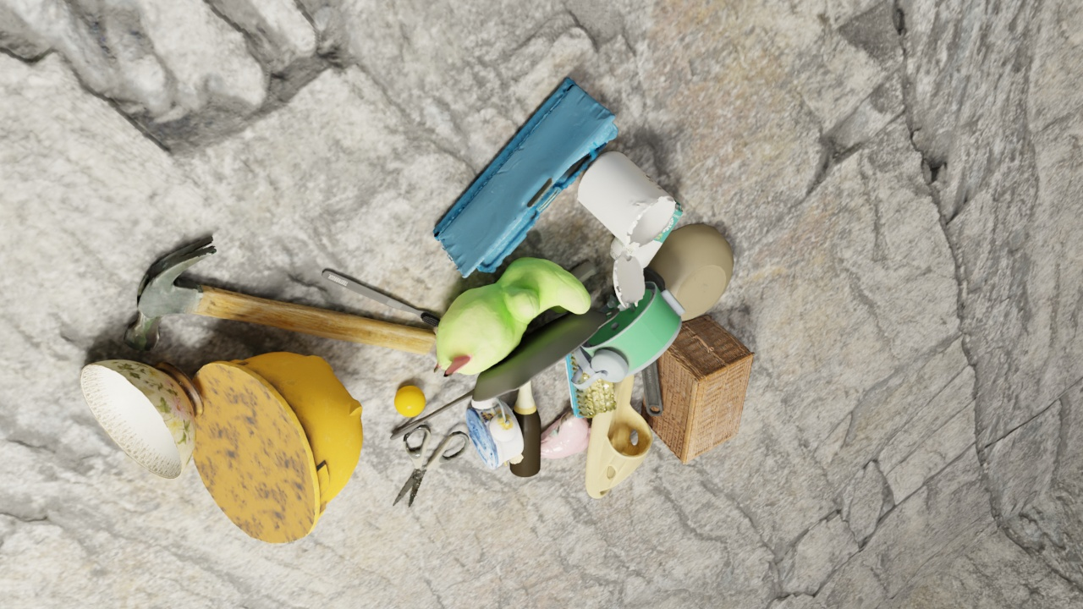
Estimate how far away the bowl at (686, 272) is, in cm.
108.0
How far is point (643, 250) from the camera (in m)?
0.959
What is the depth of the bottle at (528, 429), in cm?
109.1
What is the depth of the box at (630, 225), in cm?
90.4
